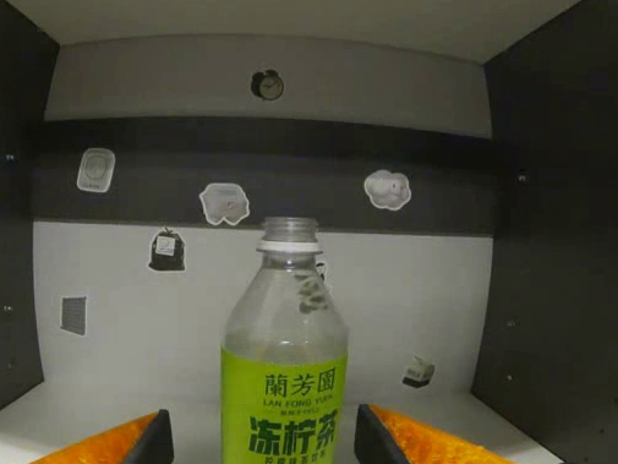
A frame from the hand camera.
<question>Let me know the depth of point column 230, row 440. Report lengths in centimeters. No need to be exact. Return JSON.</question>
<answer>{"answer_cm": 16}</answer>
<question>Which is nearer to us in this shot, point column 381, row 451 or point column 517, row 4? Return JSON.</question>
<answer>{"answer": "point column 381, row 451"}</answer>
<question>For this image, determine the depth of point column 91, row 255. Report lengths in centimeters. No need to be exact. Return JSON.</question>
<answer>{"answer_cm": 34}</answer>
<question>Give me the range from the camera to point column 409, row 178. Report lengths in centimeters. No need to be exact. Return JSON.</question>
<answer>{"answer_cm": 38}</answer>
